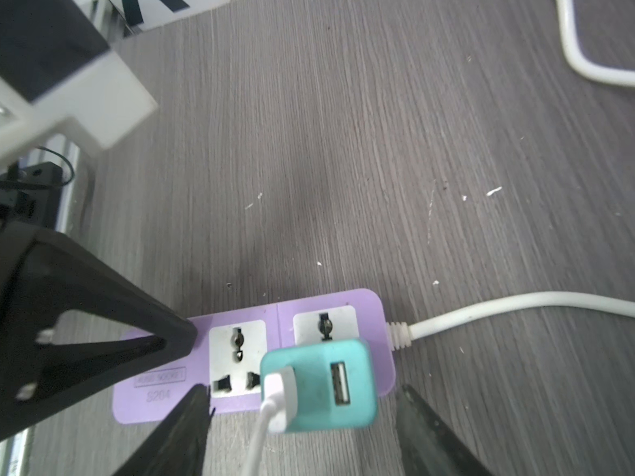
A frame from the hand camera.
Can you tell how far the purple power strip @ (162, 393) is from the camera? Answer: 5.6 inches
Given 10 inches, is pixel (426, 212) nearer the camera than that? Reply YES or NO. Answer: YES
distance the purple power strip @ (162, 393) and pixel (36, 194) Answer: 8.6 inches
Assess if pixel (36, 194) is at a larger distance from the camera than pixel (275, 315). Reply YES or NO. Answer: YES
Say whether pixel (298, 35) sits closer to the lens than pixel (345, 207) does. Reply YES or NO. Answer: NO
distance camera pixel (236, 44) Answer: 10.0 inches
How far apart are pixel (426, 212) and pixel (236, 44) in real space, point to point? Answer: 8.9 inches
